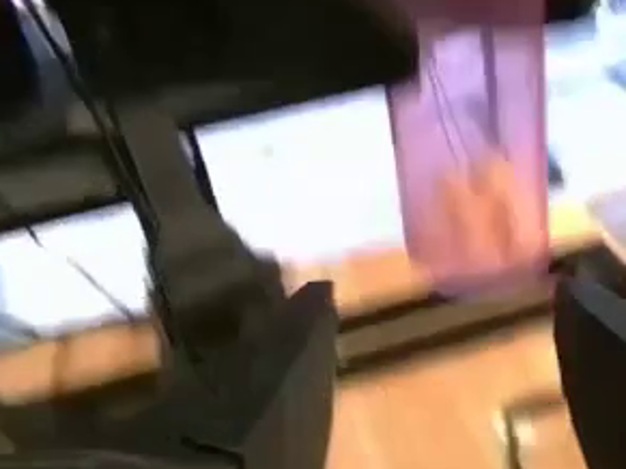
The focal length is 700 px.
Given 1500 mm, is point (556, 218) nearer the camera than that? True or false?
True
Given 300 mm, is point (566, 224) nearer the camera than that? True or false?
False
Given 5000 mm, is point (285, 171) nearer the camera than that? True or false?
True
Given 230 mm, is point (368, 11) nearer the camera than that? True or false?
True
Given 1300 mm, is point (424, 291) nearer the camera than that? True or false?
True
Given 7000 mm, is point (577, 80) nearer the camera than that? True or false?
True
